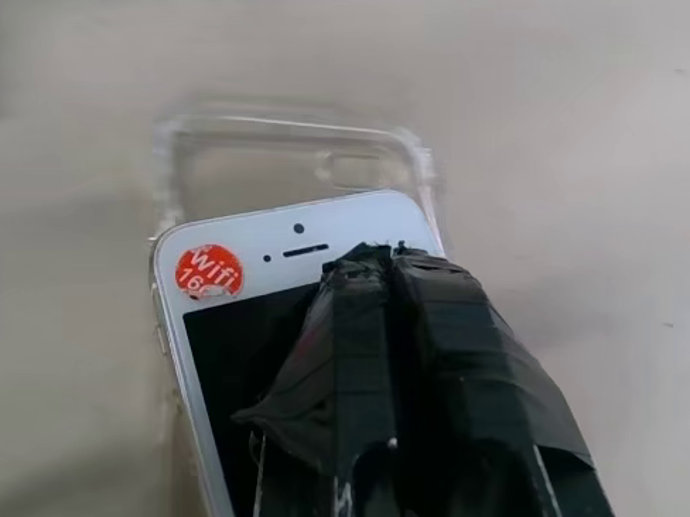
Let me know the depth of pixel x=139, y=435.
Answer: I'd estimate 9.3 centimeters.
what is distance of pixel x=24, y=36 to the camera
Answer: 10.2 centimeters.
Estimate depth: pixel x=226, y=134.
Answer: 11.1 centimeters, roughly.
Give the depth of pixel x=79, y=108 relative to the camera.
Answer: 10.2 centimeters.
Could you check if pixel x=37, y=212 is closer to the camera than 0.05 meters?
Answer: no
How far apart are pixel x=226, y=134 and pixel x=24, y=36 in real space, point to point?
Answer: approx 4.2 centimeters
